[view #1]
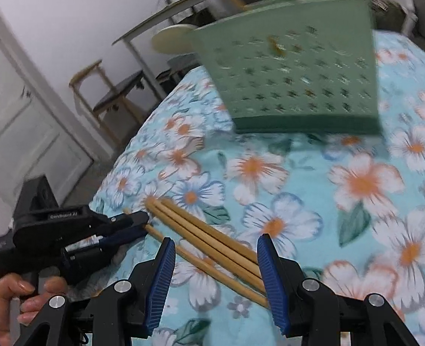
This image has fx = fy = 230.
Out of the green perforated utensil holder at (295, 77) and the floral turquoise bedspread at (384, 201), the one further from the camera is the green perforated utensil holder.
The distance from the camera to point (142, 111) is 2027 millimeters.
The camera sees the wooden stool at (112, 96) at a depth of 1413 millimeters.
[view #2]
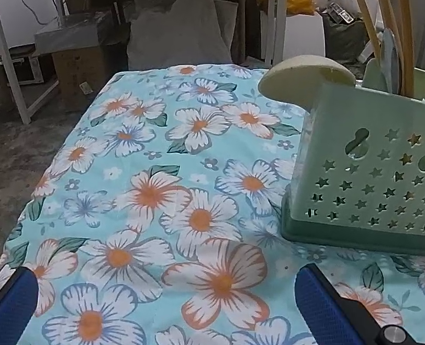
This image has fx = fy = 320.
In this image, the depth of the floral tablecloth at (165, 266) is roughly 214 millimeters.
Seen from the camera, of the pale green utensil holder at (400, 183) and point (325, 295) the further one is the pale green utensil holder at (400, 183).
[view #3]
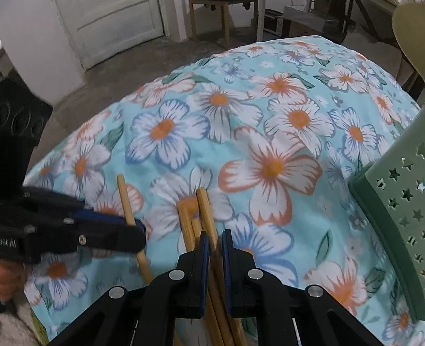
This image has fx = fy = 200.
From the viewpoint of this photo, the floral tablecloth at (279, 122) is 147 millimeters away.
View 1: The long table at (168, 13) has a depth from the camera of 985 millimeters.
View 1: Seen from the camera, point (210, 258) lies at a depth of 177 millimeters.
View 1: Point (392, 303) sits 94 millimeters from the camera.
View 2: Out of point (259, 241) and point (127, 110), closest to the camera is point (259, 241).
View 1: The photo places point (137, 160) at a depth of 323 millimeters.
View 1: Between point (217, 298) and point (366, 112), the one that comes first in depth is point (217, 298).
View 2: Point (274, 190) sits 294 millimeters from the camera.
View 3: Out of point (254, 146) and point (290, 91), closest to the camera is point (254, 146).
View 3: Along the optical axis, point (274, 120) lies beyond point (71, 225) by 67 millimeters.
